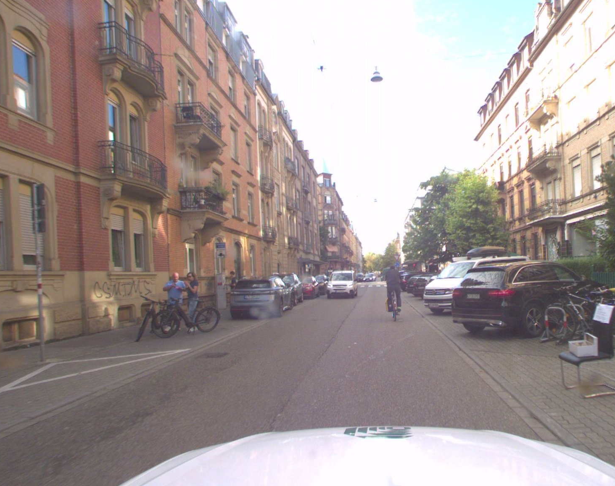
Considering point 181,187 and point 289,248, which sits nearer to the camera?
point 181,187

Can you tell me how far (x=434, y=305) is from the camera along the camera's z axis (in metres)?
13.7

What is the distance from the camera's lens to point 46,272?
11.0m

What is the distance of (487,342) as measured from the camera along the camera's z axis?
7884 mm

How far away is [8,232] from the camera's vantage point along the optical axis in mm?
10313

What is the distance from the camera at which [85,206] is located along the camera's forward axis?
12470mm

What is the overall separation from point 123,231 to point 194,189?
4.09 metres

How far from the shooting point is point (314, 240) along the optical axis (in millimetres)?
53063

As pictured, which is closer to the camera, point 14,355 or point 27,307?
point 14,355

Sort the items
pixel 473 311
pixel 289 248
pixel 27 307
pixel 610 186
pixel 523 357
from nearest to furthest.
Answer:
1. pixel 523 357
2. pixel 473 311
3. pixel 27 307
4. pixel 610 186
5. pixel 289 248

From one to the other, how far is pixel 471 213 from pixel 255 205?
53.9 ft

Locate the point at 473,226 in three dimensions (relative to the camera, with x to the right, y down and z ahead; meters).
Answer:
(13.00, -1.25, 30.03)

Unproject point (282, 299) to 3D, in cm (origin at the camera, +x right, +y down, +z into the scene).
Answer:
(-82, 217, 1586)

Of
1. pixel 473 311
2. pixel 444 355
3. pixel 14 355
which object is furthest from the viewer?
pixel 14 355

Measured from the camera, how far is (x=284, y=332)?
11160 mm

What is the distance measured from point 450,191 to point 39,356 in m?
34.9

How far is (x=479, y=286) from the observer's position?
8.40 metres

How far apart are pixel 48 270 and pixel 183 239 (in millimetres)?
6727

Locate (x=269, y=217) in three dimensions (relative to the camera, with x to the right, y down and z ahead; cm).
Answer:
(-263, -188, 3265)

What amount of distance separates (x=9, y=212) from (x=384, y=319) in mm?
10206

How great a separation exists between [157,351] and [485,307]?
6.93m

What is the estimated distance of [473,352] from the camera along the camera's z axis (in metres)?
7.11

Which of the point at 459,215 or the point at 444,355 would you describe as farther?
the point at 459,215
